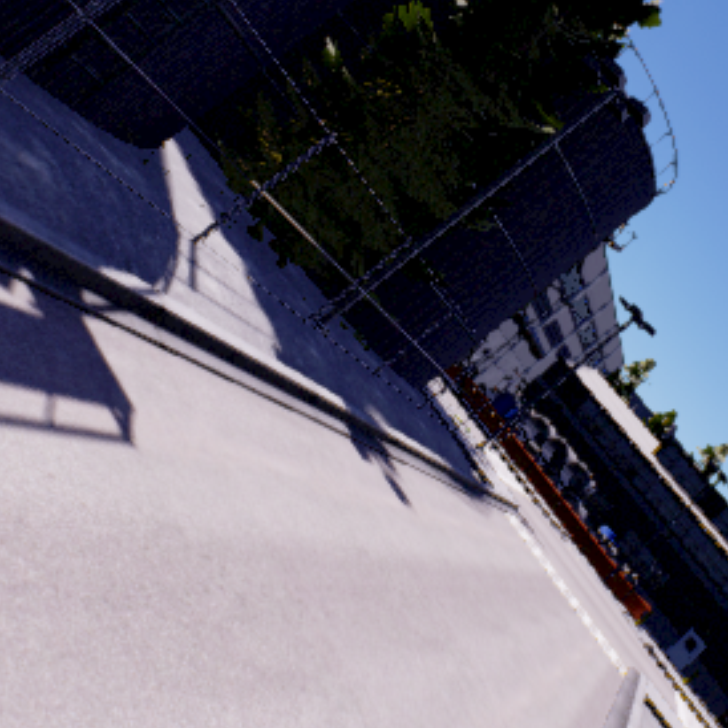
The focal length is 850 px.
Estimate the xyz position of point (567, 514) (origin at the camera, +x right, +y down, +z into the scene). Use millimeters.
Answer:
(13365, 9284, 56537)

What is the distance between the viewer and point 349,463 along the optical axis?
1507 centimetres

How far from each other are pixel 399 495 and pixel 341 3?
1009 centimetres

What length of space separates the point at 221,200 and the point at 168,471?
15.0 metres

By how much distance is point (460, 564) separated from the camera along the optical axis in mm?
17788

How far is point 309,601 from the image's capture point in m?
9.21

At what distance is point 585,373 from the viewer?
71.6 m

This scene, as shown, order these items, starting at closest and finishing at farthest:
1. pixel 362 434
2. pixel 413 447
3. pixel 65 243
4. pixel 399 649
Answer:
pixel 65 243
pixel 399 649
pixel 362 434
pixel 413 447

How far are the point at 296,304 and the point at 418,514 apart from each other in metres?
6.39

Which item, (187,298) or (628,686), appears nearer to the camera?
(187,298)

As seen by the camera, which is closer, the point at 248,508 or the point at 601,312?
the point at 248,508

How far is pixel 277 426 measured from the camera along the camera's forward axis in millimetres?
12609

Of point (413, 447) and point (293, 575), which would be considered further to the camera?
point (413, 447)

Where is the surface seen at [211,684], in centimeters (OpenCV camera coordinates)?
(-99, 211, 655)

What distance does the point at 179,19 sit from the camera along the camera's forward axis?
1300cm

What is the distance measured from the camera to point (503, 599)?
1943cm

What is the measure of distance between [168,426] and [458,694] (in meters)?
5.38

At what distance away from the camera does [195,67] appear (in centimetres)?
1509

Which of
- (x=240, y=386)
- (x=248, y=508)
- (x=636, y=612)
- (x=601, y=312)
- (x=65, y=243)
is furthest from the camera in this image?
(x=601, y=312)

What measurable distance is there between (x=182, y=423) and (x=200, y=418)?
618 millimetres

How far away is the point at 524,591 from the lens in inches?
911

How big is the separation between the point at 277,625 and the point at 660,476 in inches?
2367

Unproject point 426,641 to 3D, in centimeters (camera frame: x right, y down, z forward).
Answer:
(90, 348, 1195)
